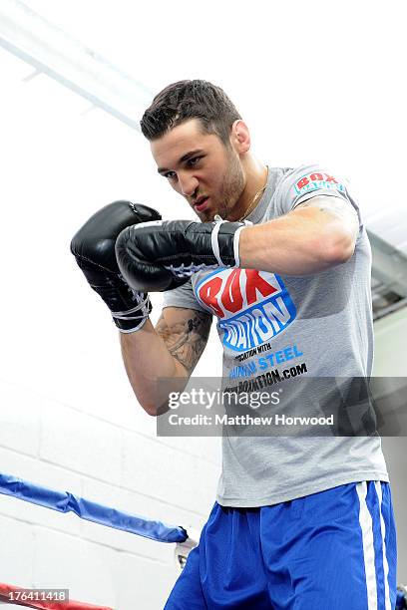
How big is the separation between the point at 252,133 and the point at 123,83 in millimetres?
673

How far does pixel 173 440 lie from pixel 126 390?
32cm

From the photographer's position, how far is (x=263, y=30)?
323cm

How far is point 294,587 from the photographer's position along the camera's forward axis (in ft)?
4.51

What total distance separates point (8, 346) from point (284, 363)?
1.77 meters

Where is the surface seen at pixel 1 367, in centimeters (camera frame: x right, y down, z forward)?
(-73, 23, 305)

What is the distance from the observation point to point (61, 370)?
10.8ft

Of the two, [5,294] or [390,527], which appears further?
[5,294]

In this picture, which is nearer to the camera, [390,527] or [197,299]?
[390,527]

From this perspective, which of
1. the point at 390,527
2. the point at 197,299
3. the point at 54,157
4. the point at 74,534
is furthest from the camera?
the point at 54,157

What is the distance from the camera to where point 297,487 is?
147 cm

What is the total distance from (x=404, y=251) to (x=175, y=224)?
3.38 m

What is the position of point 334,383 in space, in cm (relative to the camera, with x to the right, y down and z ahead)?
(24, 14, 154)

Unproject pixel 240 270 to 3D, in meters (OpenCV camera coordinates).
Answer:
(0.08, -0.07, 1.69)

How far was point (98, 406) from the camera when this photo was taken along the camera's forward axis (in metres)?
3.37

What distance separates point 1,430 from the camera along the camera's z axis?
9.64ft

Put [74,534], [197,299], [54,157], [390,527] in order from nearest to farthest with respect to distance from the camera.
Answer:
[390,527] → [197,299] → [74,534] → [54,157]

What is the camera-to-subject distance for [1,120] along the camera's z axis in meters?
3.40

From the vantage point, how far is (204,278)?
5.80ft

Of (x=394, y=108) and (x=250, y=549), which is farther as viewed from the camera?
(x=394, y=108)

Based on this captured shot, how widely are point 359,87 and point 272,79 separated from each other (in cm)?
40

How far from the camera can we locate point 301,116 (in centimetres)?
369

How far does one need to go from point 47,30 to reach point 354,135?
150 centimetres
